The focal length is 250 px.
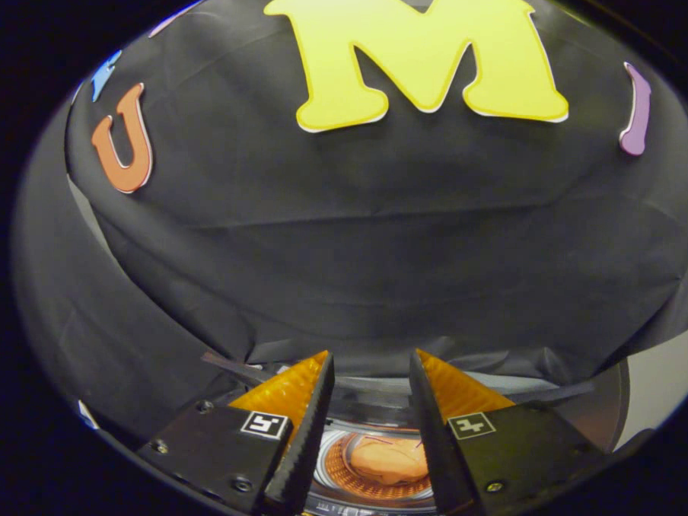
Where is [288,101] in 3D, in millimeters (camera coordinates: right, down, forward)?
(-86, -240, 259)

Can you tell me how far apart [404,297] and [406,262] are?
0.494 feet

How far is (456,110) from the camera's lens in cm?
22.9

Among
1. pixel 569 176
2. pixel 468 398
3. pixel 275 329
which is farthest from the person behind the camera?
pixel 275 329

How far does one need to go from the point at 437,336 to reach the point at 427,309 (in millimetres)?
249

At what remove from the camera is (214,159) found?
353 mm

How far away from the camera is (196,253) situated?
1.940 feet

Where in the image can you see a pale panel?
(667, 373)

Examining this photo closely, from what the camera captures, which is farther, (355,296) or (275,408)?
(355,296)

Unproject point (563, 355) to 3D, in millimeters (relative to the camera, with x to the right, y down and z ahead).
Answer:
(876, 474, 608)

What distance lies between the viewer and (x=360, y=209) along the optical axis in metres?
0.389

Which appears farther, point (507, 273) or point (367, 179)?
point (507, 273)

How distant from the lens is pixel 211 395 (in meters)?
0.932

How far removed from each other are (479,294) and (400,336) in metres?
0.371

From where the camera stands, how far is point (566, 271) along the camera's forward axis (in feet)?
1.328

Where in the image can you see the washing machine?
(371, 425)

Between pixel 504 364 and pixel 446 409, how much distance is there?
44.36 inches

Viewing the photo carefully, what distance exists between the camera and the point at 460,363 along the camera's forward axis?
940mm

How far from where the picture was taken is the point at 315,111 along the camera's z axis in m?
0.264
